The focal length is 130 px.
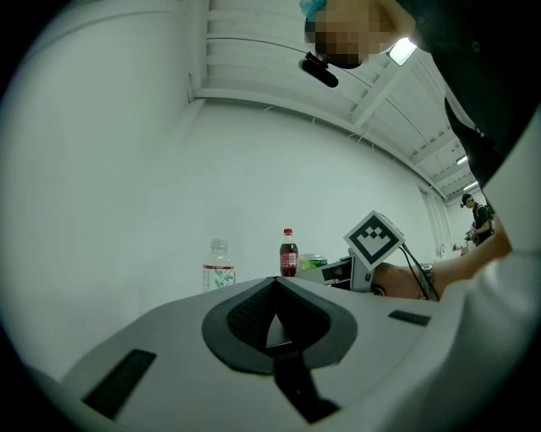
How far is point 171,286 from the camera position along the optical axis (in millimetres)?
538

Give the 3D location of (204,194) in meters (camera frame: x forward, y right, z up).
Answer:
(0.766, -0.438, 0.129)

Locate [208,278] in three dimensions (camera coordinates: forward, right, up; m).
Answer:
(0.221, -0.126, -0.126)

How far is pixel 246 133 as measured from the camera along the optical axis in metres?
1.031

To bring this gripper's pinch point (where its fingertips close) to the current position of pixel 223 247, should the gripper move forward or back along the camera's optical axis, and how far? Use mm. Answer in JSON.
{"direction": "forward", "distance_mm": 158}

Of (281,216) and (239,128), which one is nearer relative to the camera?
(281,216)

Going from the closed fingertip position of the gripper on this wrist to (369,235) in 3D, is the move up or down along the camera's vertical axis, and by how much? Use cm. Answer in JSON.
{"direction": "up", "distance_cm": 2.4}

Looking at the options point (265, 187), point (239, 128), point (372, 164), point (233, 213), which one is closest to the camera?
point (233, 213)

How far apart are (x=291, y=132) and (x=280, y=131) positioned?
12.3 centimetres

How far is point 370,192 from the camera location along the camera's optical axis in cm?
117.9

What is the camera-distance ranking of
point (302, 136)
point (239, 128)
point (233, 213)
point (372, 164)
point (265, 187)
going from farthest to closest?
point (372, 164) > point (302, 136) > point (239, 128) > point (265, 187) > point (233, 213)

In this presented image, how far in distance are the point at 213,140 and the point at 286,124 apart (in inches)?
30.95

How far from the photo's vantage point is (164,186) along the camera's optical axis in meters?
0.694

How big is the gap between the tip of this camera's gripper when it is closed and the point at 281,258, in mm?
291

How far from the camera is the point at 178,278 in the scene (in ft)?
1.859

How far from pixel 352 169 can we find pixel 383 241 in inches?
55.36

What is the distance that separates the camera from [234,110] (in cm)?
111.6

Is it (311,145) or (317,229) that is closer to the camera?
(317,229)

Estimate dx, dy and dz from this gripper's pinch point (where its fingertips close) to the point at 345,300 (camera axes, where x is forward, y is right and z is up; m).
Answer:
(-0.050, 0.035, 0.003)

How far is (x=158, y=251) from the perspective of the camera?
571 mm

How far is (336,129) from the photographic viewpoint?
1432mm

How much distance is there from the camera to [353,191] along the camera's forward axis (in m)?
1.108

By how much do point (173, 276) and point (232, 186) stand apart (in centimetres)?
66.0

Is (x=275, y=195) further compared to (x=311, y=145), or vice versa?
(x=311, y=145)

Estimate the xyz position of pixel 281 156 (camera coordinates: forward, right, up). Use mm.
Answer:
(1030, 72, 494)

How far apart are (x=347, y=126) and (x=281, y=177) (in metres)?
1.251

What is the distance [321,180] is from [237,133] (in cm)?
85.3
